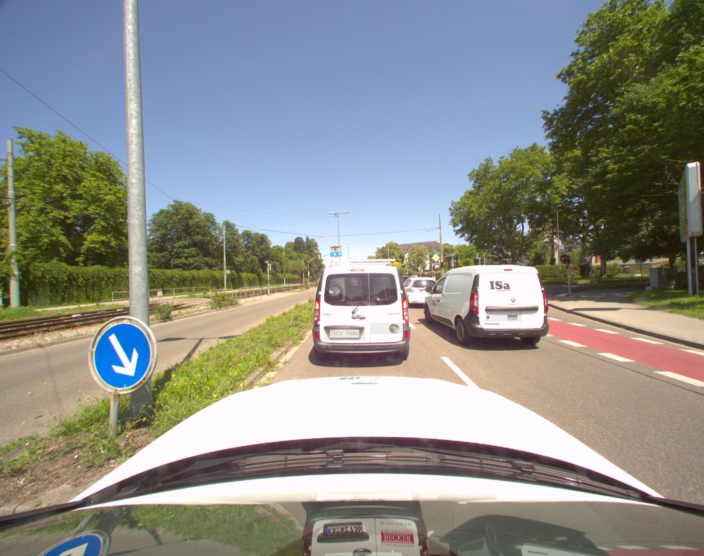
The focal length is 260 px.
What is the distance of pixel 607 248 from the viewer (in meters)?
19.7

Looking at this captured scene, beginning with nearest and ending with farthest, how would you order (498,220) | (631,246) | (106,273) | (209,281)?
(631,246)
(106,273)
(498,220)
(209,281)

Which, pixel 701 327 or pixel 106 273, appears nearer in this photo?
pixel 701 327

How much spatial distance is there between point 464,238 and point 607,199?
29844mm

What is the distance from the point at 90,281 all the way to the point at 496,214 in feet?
144

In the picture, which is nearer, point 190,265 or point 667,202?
point 667,202

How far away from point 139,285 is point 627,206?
39.2 meters

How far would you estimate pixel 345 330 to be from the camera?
4.43 metres

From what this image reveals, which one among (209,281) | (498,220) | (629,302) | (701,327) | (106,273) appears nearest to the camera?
(701,327)

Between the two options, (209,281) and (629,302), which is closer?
(629,302)

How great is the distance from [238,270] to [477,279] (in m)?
55.7

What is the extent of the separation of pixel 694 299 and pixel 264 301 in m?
22.1

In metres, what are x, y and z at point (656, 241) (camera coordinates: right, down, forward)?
(20.59, -2.37, 18.13)

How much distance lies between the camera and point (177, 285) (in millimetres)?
31421

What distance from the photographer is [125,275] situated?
24220 mm

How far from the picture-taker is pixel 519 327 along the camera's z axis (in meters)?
5.36

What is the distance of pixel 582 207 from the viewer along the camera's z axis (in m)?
36.2

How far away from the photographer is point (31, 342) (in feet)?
24.9

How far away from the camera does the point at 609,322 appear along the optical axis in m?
8.10

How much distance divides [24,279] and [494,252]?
6625 cm

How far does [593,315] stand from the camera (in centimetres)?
898

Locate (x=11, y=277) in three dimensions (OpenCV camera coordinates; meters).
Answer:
(-21.30, 0.04, 16.23)

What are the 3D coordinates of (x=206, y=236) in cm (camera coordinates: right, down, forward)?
(-2336, -604, 4078)
